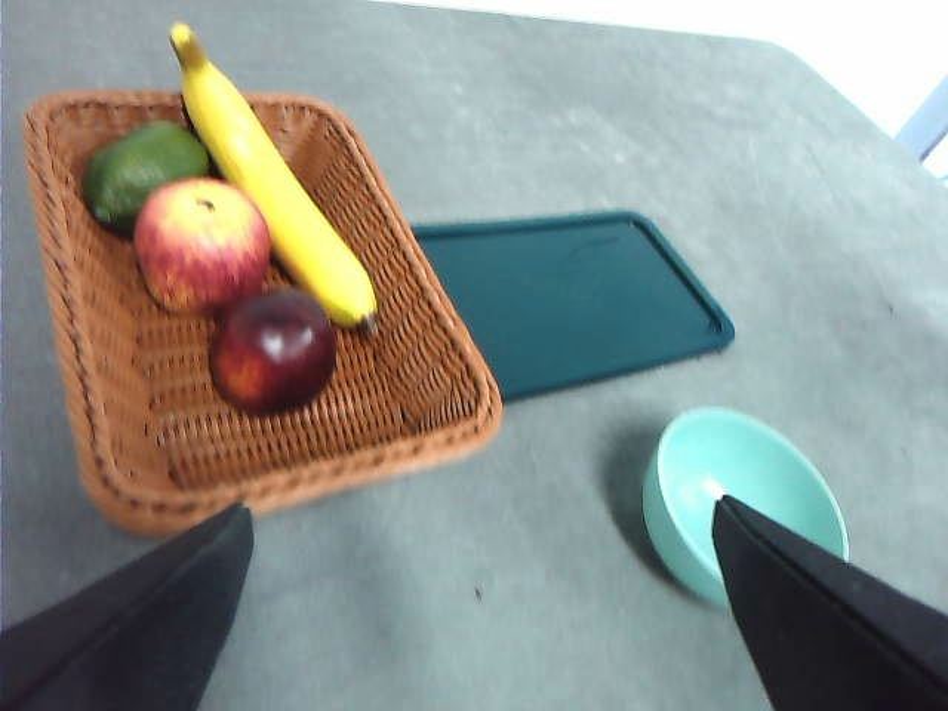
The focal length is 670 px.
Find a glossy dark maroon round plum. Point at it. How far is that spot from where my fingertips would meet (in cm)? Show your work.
Where the fingertips would meet: pixel (490, 518), depth ≈ 12.3 cm
Glossy dark maroon round plum: pixel (274, 351), depth ≈ 32.9 cm
Ahead = object depth - fingertip depth = 32.9 - 12.3 = 20.6 cm
Right of the fingertips ≈ -10.4 cm
Down from the fingertips ≈ -3.2 cm
Straight-line distance = √(ahead² + right² + down²) = √(20.6² + (-10.4)² + (-3.2)²) = 23.3 cm
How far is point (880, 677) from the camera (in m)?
0.077
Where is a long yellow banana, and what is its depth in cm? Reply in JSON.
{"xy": [270, 184], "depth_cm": 41.3}
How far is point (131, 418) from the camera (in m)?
0.322
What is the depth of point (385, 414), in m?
0.397
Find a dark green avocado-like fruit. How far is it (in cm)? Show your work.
Pixel: (142, 166)
Edges: (91, 209), (190, 134)
Span in the image = √((190 - 91)² + (209 - 134)²) = 124 px
Physical span ≈ 7.3 cm
Distance = focal length · physical span / span in the image = 670 · 7.3 / 124 = 39.4 cm
